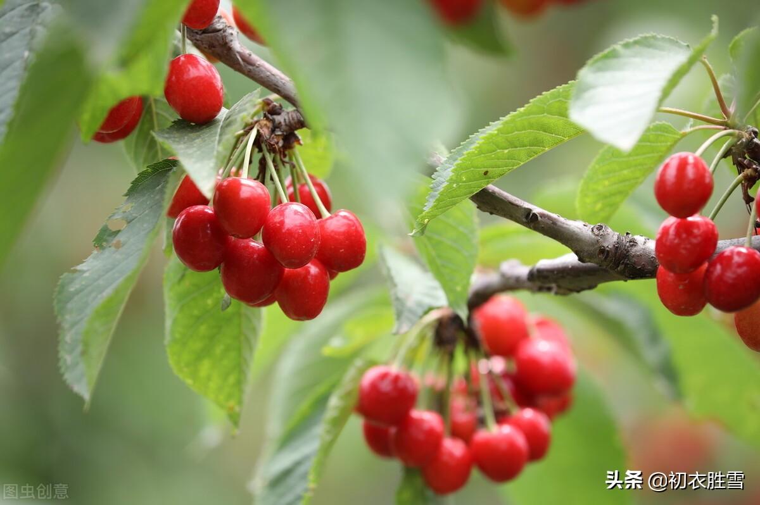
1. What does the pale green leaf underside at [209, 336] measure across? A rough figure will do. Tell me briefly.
roughly 3 centimeters
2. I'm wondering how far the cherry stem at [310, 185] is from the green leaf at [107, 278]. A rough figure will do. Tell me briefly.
They're about 6 centimeters apart.
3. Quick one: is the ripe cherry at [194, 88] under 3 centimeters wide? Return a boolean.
True
